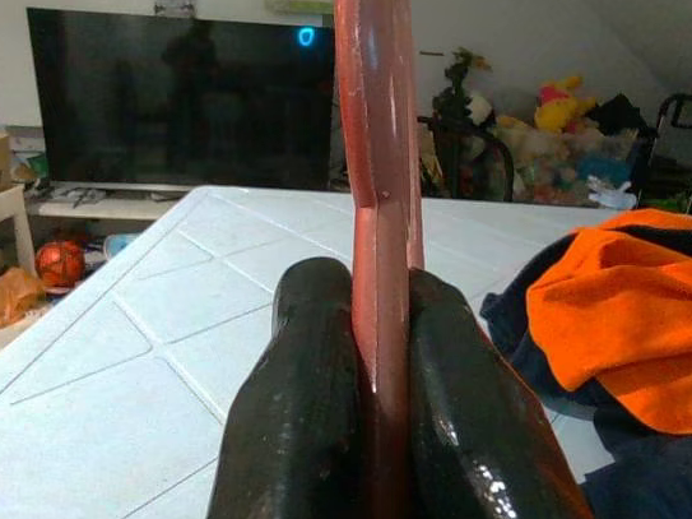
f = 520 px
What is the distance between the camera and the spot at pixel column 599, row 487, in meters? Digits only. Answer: 0.209
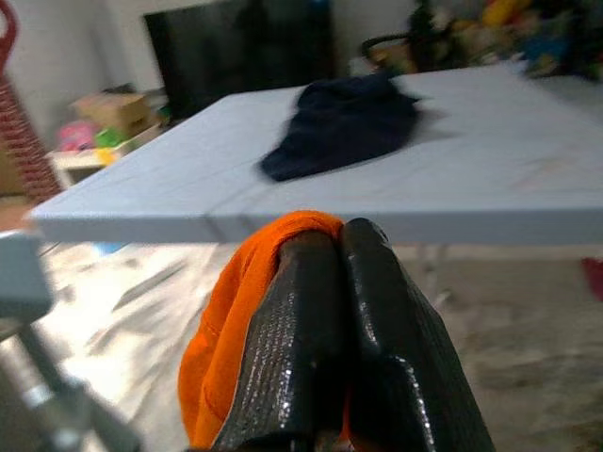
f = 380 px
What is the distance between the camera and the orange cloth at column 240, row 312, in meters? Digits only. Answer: 0.087
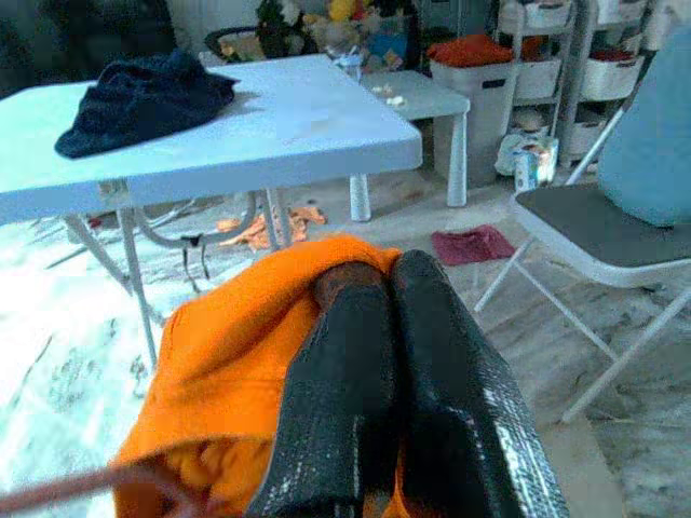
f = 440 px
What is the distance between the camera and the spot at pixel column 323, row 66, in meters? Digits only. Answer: 1.018
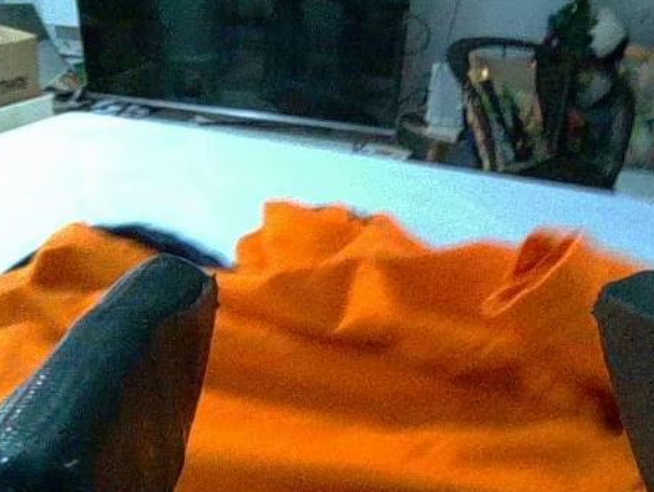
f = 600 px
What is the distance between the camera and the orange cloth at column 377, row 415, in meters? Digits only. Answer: 0.175
